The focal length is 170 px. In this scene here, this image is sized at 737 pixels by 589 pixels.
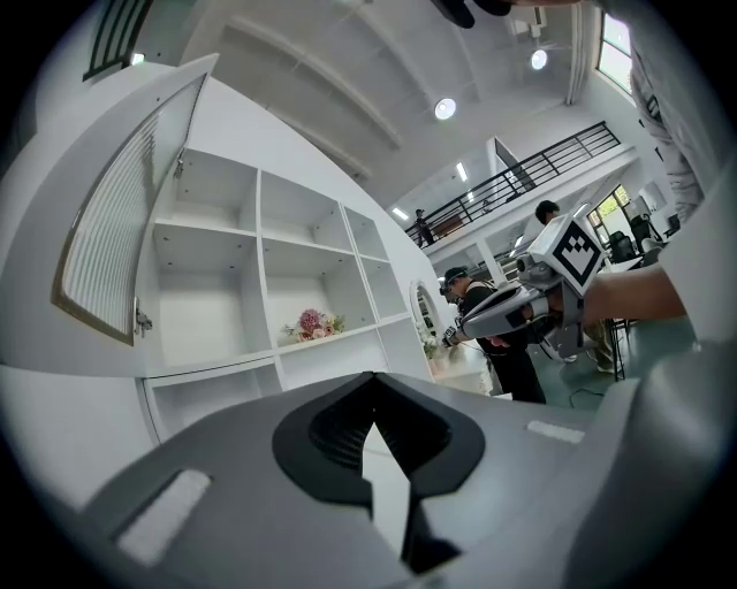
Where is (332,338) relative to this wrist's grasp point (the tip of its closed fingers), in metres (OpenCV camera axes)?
(-0.124, 0.089, 0.392)

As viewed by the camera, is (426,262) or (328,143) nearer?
(426,262)

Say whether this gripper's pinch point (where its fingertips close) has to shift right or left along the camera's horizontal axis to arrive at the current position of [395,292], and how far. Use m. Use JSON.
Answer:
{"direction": "right", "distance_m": 0.126}

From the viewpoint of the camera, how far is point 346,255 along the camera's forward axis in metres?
0.72

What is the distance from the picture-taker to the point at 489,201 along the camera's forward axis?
11.754 feet

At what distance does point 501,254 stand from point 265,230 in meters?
6.48

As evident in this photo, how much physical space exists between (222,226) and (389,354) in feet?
3.40

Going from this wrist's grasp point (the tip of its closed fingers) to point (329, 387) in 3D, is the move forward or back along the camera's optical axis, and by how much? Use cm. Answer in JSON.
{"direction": "back", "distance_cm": 2.3}

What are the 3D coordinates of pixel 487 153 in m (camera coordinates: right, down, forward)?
(3.472, -4.114, 3.760)

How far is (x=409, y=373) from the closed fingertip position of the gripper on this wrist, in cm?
92.7

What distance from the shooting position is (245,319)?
476 mm

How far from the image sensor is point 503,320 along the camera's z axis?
166 mm

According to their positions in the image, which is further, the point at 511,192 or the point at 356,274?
the point at 511,192

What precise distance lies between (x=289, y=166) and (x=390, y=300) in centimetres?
111.9

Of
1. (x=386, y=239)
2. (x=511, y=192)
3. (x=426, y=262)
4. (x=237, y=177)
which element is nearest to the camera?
(x=237, y=177)

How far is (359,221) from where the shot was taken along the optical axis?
3.230 feet

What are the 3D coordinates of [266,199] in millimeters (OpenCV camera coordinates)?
(-445, -393, 626)

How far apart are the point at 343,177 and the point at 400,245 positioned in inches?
36.77

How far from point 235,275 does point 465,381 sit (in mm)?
1441

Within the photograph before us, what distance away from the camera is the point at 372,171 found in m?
4.37

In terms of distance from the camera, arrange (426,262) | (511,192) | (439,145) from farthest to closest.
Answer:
(439,145) > (511,192) > (426,262)

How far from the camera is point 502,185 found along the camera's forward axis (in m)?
3.37

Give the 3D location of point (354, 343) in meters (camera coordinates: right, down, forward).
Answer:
(-0.085, 0.265, 0.857)

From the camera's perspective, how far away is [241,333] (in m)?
0.48

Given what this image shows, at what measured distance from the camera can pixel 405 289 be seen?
1565 millimetres

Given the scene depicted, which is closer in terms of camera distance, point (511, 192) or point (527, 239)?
point (511, 192)

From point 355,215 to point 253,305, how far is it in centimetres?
71.9
